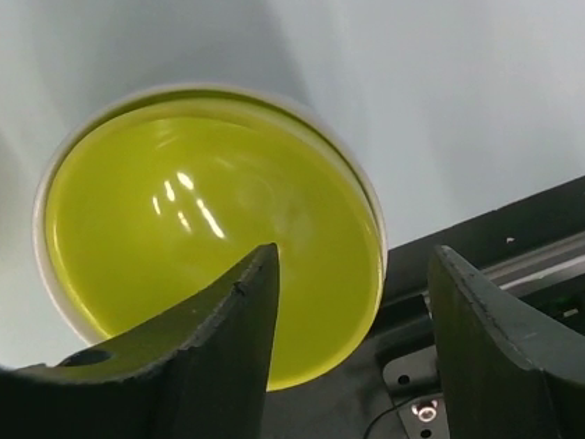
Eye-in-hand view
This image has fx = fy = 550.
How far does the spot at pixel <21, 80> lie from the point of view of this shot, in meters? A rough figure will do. 0.23 meters
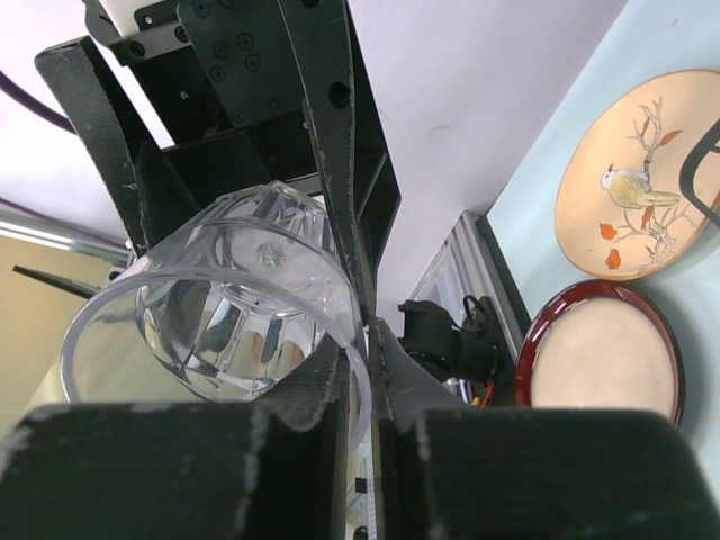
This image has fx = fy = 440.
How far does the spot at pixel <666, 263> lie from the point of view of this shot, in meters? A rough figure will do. 0.36 meters
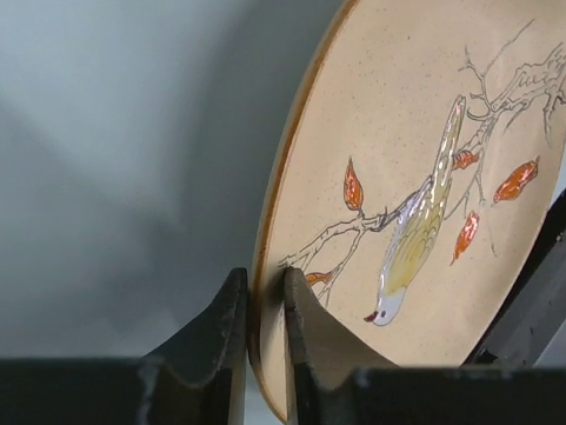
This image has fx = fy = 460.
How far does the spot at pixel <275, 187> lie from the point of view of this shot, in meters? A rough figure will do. 0.12 meters
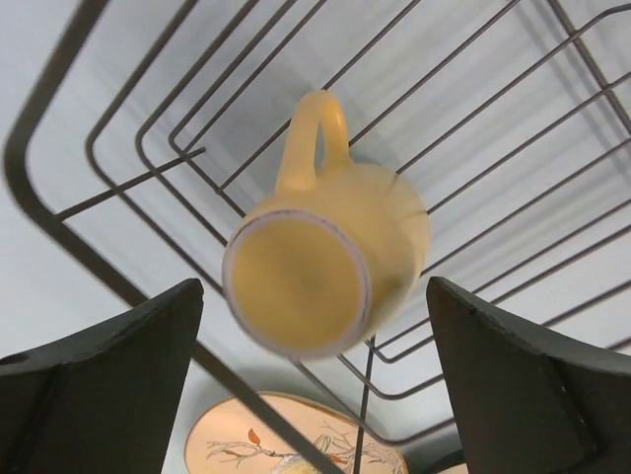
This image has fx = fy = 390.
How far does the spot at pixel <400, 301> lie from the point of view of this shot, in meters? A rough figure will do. 0.15 meters
